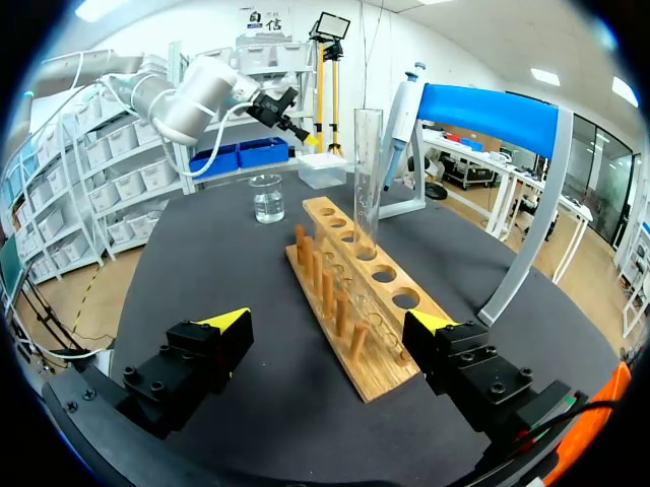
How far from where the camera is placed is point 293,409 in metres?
0.142

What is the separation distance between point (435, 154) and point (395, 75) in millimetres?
1360

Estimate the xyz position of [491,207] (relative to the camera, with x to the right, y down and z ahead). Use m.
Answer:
(2.181, -0.393, 2.271)

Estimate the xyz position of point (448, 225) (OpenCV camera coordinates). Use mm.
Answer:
(247, -23, 396)

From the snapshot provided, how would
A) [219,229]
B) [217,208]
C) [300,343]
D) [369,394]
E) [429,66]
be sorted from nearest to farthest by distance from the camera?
[369,394] < [300,343] < [219,229] < [217,208] < [429,66]

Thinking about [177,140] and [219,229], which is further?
[219,229]

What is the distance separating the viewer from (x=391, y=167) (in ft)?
1.069

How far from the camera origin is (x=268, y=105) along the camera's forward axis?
0.411 m

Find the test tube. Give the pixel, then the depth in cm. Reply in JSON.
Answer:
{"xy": [366, 172], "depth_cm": 15.0}

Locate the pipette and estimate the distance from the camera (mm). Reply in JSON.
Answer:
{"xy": [402, 101], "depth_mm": 267}

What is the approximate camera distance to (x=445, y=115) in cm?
23.8

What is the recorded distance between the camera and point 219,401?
139 millimetres

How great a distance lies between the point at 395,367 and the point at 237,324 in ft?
0.488

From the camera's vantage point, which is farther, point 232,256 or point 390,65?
point 390,65

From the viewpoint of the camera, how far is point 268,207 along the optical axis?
1.276ft

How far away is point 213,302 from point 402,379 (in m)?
0.239

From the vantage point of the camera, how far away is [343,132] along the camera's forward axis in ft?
7.698

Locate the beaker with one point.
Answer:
(266,199)

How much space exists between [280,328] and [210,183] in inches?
83.42

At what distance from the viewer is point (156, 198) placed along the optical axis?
1.609 m

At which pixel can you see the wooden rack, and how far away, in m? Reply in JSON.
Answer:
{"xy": [354, 304], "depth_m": 0.227}
